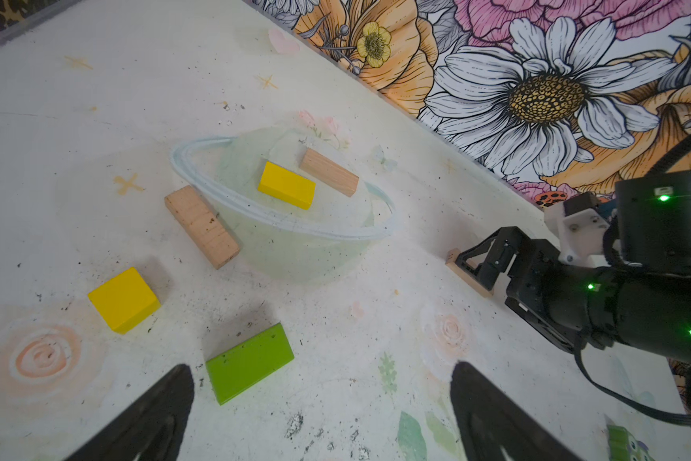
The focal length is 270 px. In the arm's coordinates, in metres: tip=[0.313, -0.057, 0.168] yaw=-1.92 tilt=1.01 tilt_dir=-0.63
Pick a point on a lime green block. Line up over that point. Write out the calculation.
Lime green block: at (249, 364)
Where the gripper would land: (250, 381)
Error right in the picture ≈ -0.003 m
Error up in the picture ≈ 0.011 m
Picture right, in the arm's axes = (cos(yaw), sin(yaw)) = (cos(-1.92), sin(-1.92)) = (-0.342, -0.940)
Picture up, in the arm's axes = (-sin(yaw), cos(yaw)) = (0.940, -0.342)
Move = error right · picture right + error up · picture up = -0.003 · (-0.342, -0.940) + 0.011 · (0.940, -0.342) = (0.011, -0.001) m
New position = tip + move = (0.313, -0.057) + (0.011, -0.001) = (0.324, -0.058) m
Distance to move = √(0.011² + (-0.001)²) = 0.011 m
Lined up already (within 0.02 m)? 0.011 < 0.02, so yes
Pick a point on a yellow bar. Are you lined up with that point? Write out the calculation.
Yellow bar: at (287, 185)
Where the gripper would land: (250, 381)
Error right in the picture ≈ 0.020 m
Error up in the picture ≈ 0.180 m
Picture right, in the arm's axes = (cos(yaw), sin(yaw)) = (cos(-1.92), sin(-1.92)) = (-0.342, -0.940)
Picture up, in the arm's axes = (-sin(yaw), cos(yaw)) = (0.940, -0.342)
Move = error right · picture right + error up · picture up = 0.020 · (-0.342, -0.940) + 0.180 · (0.940, -0.342) = (0.162, -0.080) m
New position = tip + move = (0.313, -0.057) + (0.162, -0.080) = (0.475, -0.137) m
Distance to move = √(0.162² + (-0.080)²) = 0.181 m
Lined up (within 0.02 m)? 0.181 ≥ 0.02, so no
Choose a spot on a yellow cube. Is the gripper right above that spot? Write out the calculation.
Yellow cube: at (123, 299)
Where the gripper would land: (250, 381)
Error right in the picture ≈ -0.093 m
Error up in the picture ≈ 0.047 m
Picture right, in the arm's axes = (cos(yaw), sin(yaw)) = (cos(-1.92), sin(-1.92)) = (-0.342, -0.940)
Picture up, in the arm's axes = (-sin(yaw), cos(yaw)) = (0.940, -0.342)
Move = error right · picture right + error up · picture up = -0.093 · (-0.342, -0.940) + 0.047 · (0.940, -0.342) = (0.076, 0.071) m
New position = tip + move = (0.313, -0.057) + (0.076, 0.071) = (0.389, 0.014) m
Distance to move = √(0.076² + 0.071²) = 0.104 m
Lined up (within 0.02 m)? 0.104 ≥ 0.02, so no
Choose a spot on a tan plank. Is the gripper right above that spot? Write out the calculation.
Tan plank: at (202, 225)
Where the gripper would land: (250, 381)
Error right in the picture ≈ -0.055 m
Error up in the picture ≈ 0.116 m
Picture right, in the arm's axes = (cos(yaw), sin(yaw)) = (cos(-1.92), sin(-1.92)) = (-0.342, -0.940)
Picture up, in the arm's axes = (-sin(yaw), cos(yaw)) = (0.940, -0.342)
Move = error right · picture right + error up · picture up = -0.055 · (-0.342, -0.940) + 0.116 · (0.940, -0.342) = (0.128, 0.012) m
New position = tip + move = (0.313, -0.057) + (0.128, 0.012) = (0.441, -0.045) m
Distance to move = √(0.128² + 0.012²) = 0.129 m
Lined up (within 0.02 m)? 0.129 ≥ 0.02, so no
